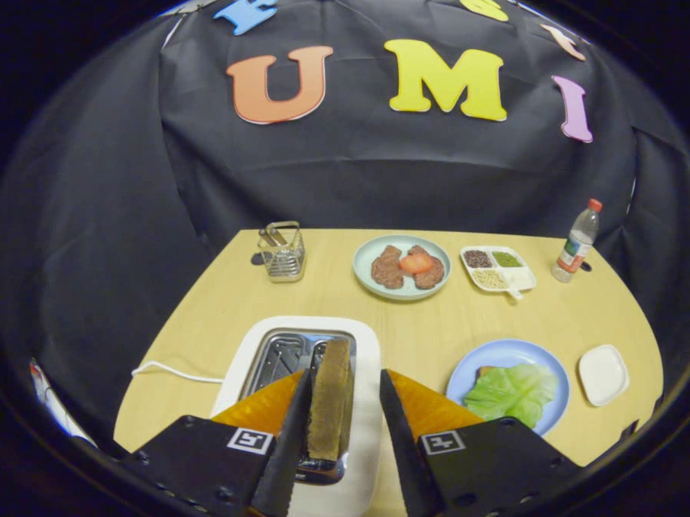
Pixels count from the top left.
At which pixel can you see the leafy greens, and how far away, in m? [513, 393], 0.208 metres
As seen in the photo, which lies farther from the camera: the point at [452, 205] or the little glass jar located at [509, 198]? I don't see any little glass jar in this image.
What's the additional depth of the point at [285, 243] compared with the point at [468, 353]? about 0.155 metres
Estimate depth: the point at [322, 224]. about 0.762 metres
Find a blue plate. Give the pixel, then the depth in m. [507, 354], 0.285 metres
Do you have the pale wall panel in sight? nope
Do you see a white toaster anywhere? yep
